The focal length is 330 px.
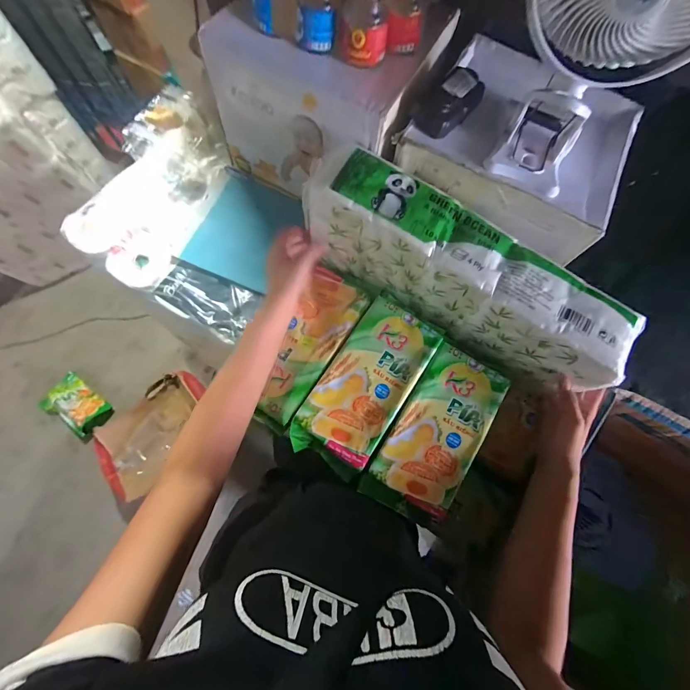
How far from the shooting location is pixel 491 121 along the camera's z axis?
396mm

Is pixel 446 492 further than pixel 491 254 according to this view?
Yes

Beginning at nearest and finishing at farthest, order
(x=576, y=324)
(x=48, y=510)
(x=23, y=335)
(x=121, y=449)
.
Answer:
(x=576, y=324), (x=121, y=449), (x=48, y=510), (x=23, y=335)

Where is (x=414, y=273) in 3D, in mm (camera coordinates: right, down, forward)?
(86, -89, 410)

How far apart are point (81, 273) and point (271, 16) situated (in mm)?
1475

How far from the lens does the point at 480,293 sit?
373 millimetres

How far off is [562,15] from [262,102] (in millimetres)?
330

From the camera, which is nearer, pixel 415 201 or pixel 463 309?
pixel 415 201

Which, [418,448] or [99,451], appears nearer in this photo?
[418,448]

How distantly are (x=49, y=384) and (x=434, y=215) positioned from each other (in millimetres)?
1627

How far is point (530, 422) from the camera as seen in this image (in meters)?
0.52

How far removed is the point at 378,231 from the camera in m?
0.38

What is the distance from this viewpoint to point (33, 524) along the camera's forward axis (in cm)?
119.8

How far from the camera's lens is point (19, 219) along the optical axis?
1171mm

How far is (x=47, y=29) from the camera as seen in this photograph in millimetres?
1199

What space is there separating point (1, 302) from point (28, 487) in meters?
0.81

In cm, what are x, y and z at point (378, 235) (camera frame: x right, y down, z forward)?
(4.0, -12.9, 38.8)

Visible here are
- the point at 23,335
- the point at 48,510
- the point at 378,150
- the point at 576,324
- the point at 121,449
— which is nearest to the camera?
the point at 576,324

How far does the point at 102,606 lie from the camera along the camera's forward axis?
22.2cm

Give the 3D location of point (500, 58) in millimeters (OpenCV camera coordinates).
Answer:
(211, -387, 446)

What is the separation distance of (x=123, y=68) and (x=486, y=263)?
2103mm

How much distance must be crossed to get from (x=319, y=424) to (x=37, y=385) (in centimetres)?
147.4

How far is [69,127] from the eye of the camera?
4.355 ft
